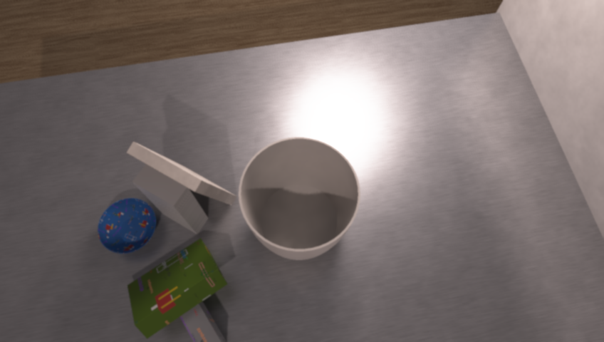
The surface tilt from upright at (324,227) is 90°.
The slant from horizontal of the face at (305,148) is 87°.
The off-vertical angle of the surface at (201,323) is 90°.
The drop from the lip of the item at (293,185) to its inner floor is 19.1 cm.
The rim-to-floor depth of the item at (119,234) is 4.0 cm.
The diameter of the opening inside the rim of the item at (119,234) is 12.0 cm.
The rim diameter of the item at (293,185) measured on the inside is 21.7 cm.
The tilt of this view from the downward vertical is 23°.
